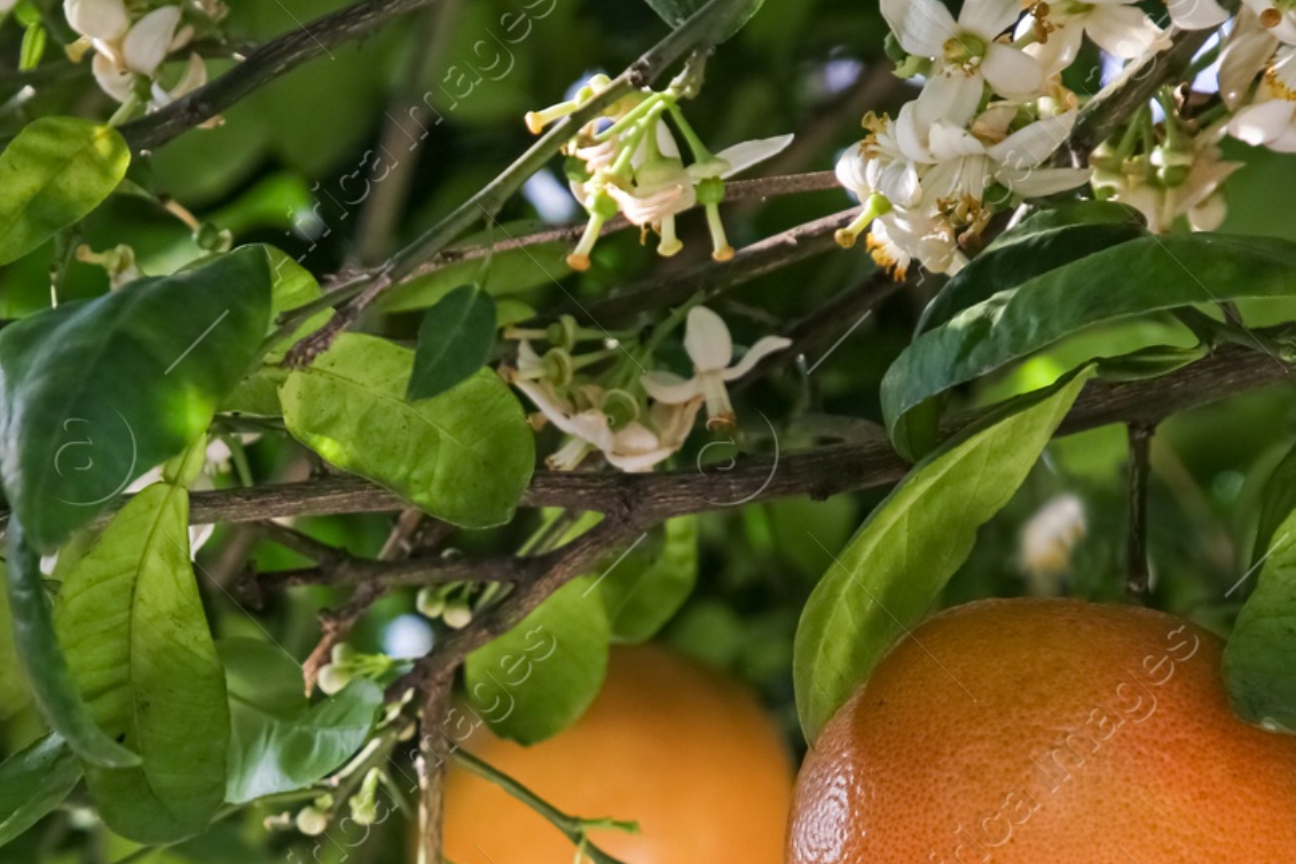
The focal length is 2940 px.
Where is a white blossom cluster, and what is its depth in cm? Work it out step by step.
Pixel: (630, 391)
Edges: (527, 400), (784, 346)
Size in the image = sqrt((784 - 527)**2 + (400 - 346)**2) = 263 px
Real size ~ 5.7 cm
Depth = focal length * real size / size in the image = 2940 * 5.7 / 263 = 63.7 cm
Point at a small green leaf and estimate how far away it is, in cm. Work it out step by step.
Pixel: (916, 550)
Edges: (797, 721), (1084, 366)
Size in the image = sqrt((1084 - 797)**2 + (721 - 366)**2) = 457 px
Real size ~ 9.5 cm
Depth = focal length * real size / size in the image = 2940 * 9.5 / 457 = 61.1 cm
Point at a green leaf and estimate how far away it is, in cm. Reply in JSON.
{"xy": [1097, 305], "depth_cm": 51.3}
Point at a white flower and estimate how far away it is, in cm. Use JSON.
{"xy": [967, 44], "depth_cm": 56.9}
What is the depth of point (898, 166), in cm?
57.0
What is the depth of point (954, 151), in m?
0.563
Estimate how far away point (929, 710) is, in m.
0.618
